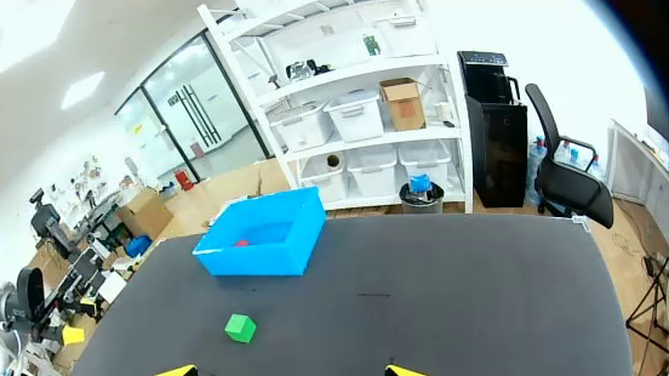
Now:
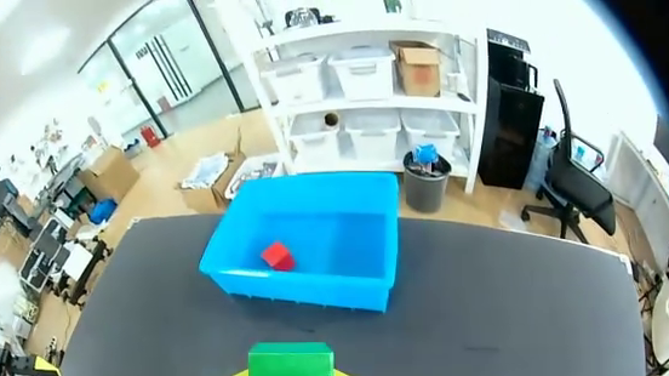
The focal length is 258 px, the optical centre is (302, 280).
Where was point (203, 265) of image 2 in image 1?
[194, 251]
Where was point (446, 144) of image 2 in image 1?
[439, 172]
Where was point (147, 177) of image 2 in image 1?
[180, 218]
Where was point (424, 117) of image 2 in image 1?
[422, 149]
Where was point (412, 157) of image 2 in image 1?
[408, 188]
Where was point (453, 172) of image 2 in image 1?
[450, 198]
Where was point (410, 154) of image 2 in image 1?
[406, 186]
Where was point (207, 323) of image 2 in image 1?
[198, 295]
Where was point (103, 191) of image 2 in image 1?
[139, 227]
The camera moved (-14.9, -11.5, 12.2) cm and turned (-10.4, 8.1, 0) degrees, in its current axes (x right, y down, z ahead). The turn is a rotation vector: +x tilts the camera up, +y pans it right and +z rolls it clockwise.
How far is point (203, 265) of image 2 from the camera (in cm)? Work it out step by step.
Match in image 1: (194, 251)
Lens distortion: too large to triangulate
Estimated depth ~ 29.9 cm
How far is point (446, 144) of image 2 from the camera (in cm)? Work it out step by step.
Match in image 1: (439, 172)
Lens distortion: too large to triangulate
Estimated depth ~ 105.5 cm
